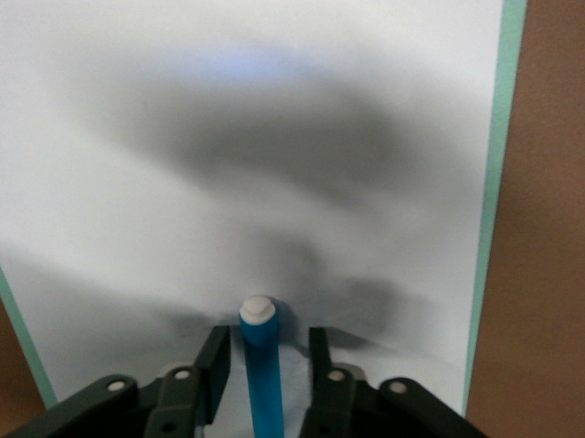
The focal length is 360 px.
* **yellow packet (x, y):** Not in view
* **pixel of the blue marker:** 263,365
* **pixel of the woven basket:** Not found
